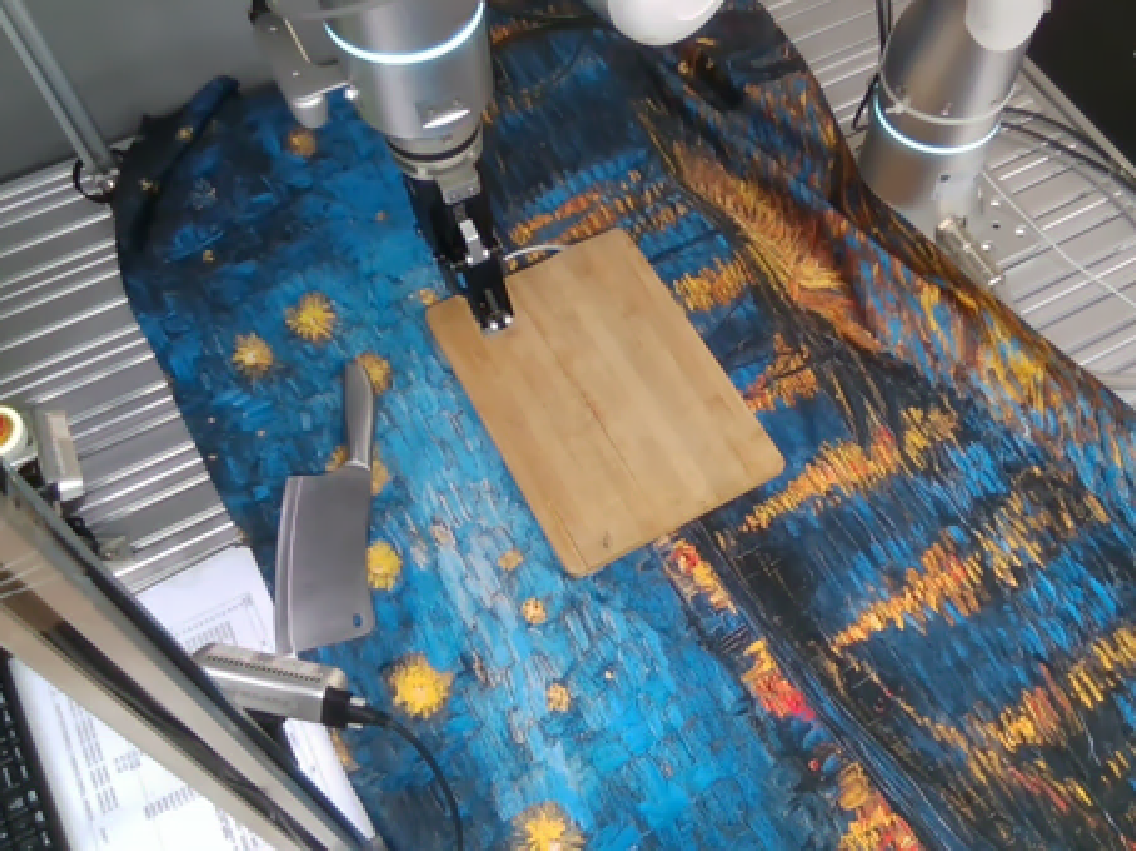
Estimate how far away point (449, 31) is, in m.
0.704
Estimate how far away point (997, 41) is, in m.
0.990
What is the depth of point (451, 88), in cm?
74.2
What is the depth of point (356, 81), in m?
0.738
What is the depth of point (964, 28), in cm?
98.0
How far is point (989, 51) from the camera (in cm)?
99.9
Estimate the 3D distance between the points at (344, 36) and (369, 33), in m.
0.023
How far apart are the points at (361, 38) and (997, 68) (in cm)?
58.5
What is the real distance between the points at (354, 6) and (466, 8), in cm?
7.0
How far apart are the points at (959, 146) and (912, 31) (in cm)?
13.1
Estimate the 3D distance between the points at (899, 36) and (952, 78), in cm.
6.5
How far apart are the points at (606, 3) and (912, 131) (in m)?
0.513
